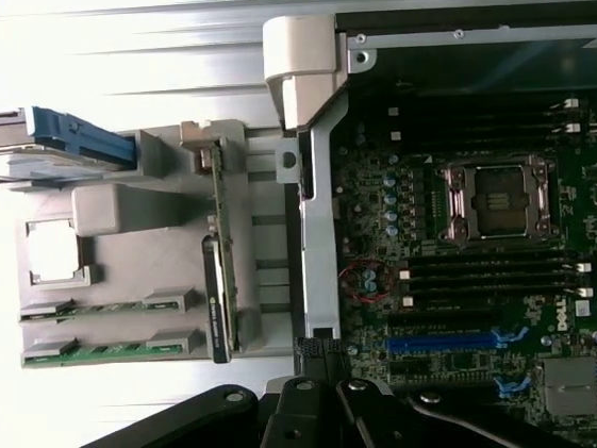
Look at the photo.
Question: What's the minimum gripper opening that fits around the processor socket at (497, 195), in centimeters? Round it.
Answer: ~8 cm

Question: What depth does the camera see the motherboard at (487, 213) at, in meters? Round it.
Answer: ~0.35 m

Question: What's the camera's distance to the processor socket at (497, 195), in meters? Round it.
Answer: ~0.35 m

